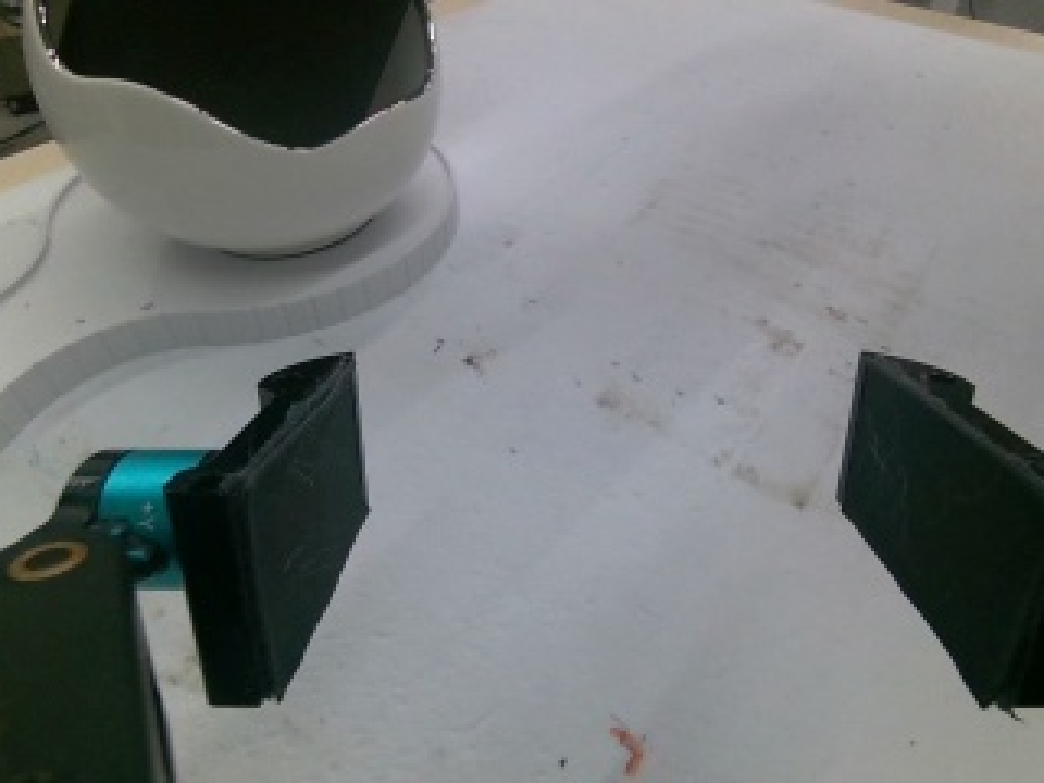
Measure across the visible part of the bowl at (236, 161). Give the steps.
True size ≈ 12.1 cm
Edges: (50, 128), (432, 128)
Size in the image = 432 − 50 = 382 px
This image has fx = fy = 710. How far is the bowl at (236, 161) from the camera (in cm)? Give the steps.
Depth = focal length × true size ÷ size in the image = 710 × 12.1 ÷ 382 = 22.5 cm
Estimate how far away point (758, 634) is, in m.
0.18
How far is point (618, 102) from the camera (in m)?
0.41
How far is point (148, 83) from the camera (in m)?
0.22
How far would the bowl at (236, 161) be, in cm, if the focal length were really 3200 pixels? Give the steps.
Depth = focal length × true size ÷ size in the image = 3200 × 12.1 ÷ 382 = 101.4 cm
